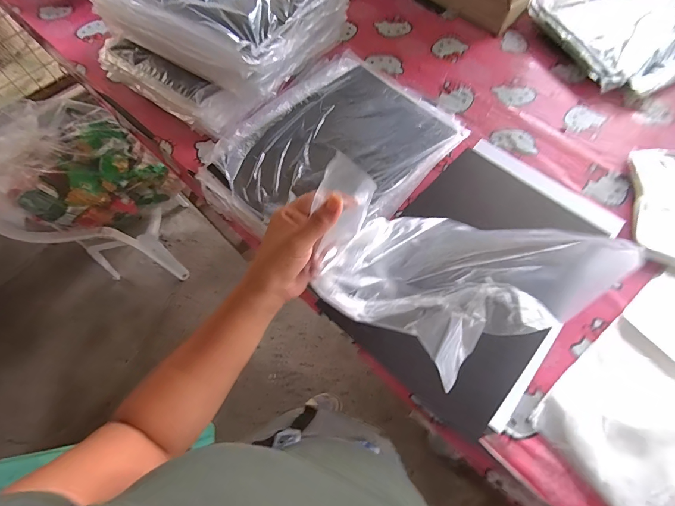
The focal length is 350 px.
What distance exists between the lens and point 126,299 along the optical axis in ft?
4.911

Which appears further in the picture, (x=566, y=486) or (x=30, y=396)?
(x=30, y=396)

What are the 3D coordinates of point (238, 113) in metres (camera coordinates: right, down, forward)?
(-0.185, -0.260, 0.643)

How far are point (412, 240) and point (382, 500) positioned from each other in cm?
25.9

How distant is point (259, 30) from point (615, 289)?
70.0 cm

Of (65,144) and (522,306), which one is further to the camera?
(65,144)

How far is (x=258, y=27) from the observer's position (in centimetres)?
57.6

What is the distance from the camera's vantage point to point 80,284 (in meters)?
1.451

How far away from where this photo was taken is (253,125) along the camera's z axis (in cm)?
61.7

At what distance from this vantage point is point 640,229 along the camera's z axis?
0.549 meters

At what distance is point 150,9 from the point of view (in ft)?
1.939

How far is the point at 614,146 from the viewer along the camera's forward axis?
2.138 feet

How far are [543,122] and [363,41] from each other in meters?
0.427

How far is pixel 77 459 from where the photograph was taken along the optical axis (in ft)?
0.819

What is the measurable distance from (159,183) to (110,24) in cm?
57.8

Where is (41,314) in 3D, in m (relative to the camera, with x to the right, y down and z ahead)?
(-1.197, 0.247, 1.396)

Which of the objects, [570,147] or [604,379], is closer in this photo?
[604,379]

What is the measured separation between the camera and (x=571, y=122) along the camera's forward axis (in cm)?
67.9

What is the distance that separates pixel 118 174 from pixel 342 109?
0.743 m

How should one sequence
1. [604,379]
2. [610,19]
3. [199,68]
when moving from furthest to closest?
[610,19] → [199,68] → [604,379]

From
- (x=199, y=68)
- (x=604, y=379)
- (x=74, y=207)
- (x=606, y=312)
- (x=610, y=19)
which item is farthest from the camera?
(x=74, y=207)

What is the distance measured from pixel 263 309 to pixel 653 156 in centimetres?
73.5

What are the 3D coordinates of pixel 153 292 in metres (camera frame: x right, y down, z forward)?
(-0.801, 0.173, 1.506)
